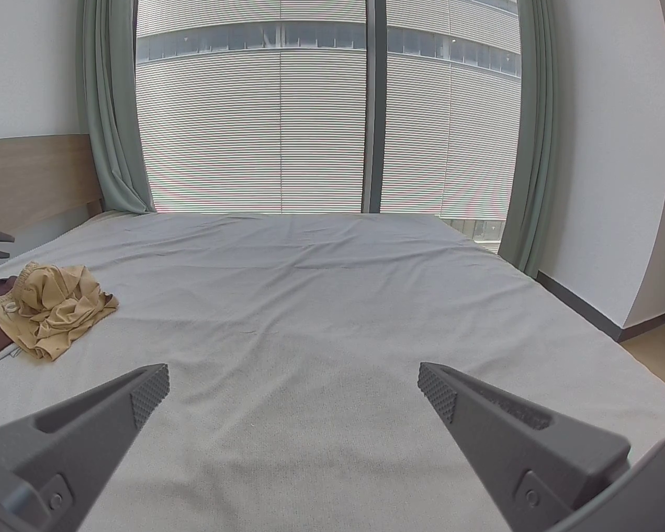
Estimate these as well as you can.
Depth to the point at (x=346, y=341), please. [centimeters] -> 52.8 cm from the camera.
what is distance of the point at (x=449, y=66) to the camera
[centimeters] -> The camera is 124.4 cm from the point at (x=449, y=66).
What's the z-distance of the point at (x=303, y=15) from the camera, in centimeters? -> Approximately 111.0 cm.
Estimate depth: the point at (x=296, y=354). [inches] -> Depth: 19.1 in.
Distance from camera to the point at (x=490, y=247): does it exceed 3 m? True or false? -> false
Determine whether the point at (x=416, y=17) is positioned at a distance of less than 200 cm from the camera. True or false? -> true
